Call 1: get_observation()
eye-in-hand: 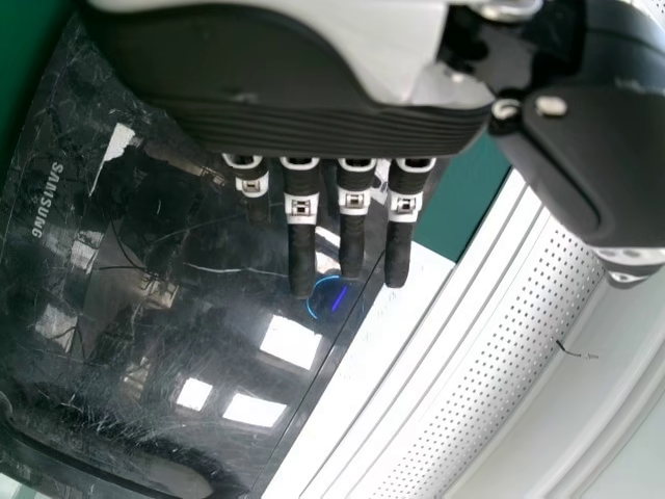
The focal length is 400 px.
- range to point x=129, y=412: 24.5 cm
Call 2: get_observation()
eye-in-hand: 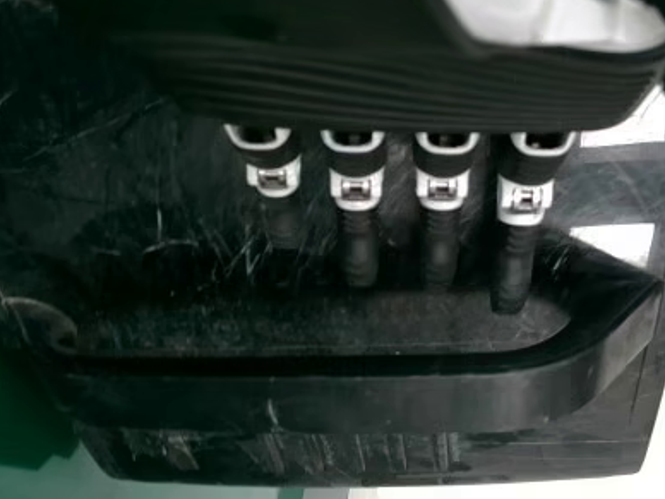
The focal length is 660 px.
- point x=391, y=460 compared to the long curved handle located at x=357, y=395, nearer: the long curved handle located at x=357, y=395
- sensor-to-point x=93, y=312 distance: 22.7 cm
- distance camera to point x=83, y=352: 21.0 cm
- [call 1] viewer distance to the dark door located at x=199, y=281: 23.2 cm
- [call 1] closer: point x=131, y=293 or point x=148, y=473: point x=131, y=293
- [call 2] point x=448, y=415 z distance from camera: 18.4 cm
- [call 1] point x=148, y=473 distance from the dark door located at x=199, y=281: 17.2 cm
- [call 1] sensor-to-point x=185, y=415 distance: 25.4 cm
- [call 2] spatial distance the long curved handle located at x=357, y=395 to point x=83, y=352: 9.3 cm
